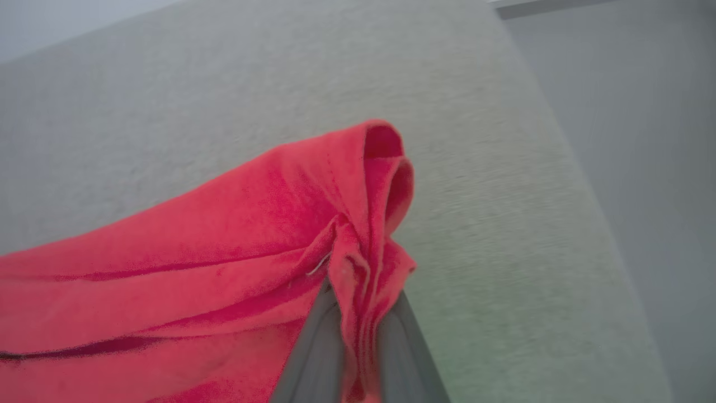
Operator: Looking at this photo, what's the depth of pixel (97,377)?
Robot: Roughly 149 millimeters.
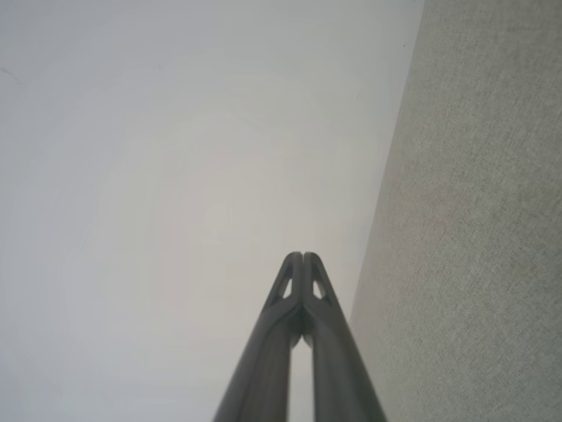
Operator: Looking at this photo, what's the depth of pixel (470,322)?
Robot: Roughly 193 millimeters.
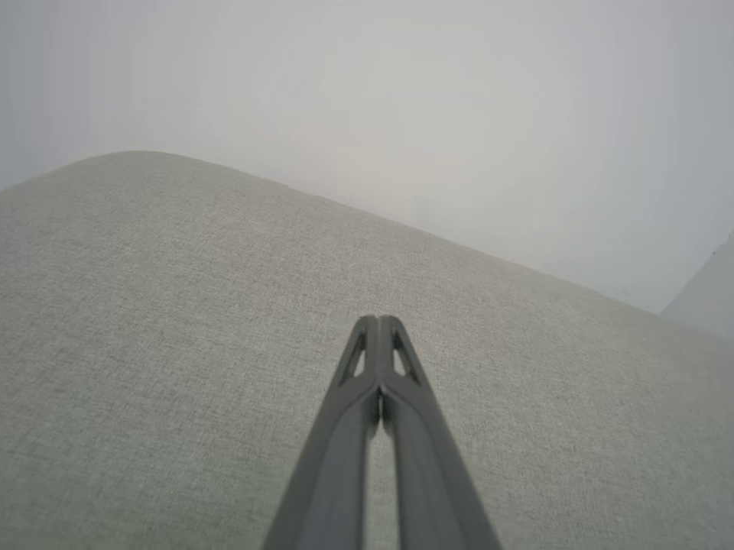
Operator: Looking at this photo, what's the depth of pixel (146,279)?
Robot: Roughly 275 millimeters.
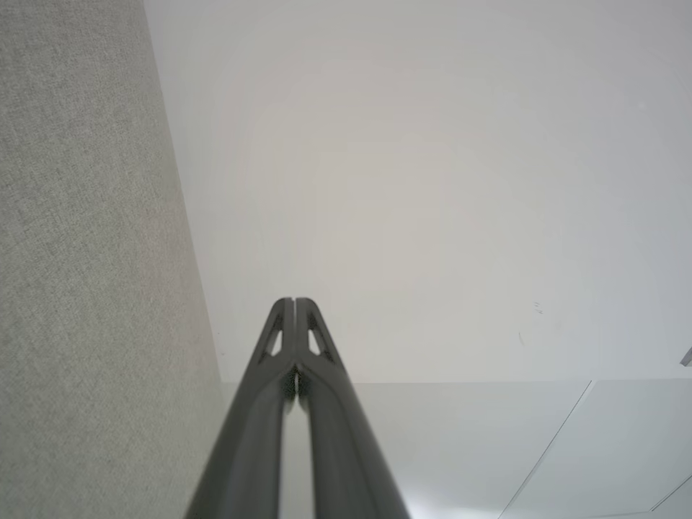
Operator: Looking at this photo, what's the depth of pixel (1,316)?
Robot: Roughly 138 millimeters.
